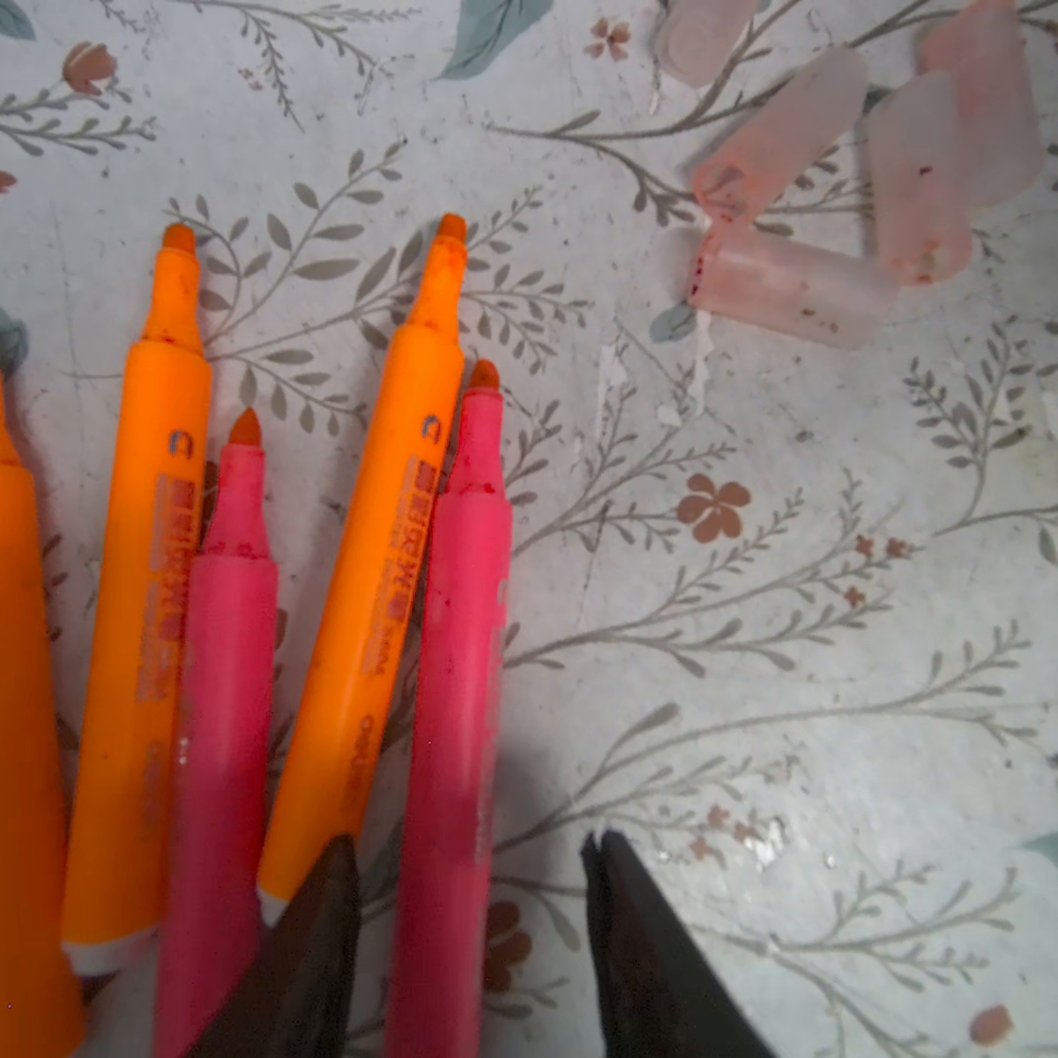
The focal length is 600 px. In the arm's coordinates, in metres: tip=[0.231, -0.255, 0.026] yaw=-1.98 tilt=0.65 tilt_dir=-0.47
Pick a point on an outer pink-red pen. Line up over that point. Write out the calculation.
Outer pink-red pen: at (453, 688)
Going straight down, the gripper lands at: (472, 863)
Gap right in the image ~ -0.004 m
Gap up in the image ~ 0.026 m
Image right, in the arm's axes = (cos(yaw), sin(yaw)) = (cos(-1.98), sin(-1.98)) = (-0.398, -0.917)
Image up, in the arm's axes = (-sin(yaw), cos(yaw)) = (0.917, -0.398)
Move = gap right * image right + gap up * image up = -0.004 * (-0.398, -0.917) + 0.026 * (0.917, -0.398) = (0.025, -0.007) m
New position = tip + move = (0.231, -0.255) + (0.025, -0.007) = (0.256, -0.262) m
Distance to move = sqrt(0.025**2 + (-0.007)**2) = 0.026 m
Already lined up (within 0.02 m)? 0.026 >= 0.02, so no
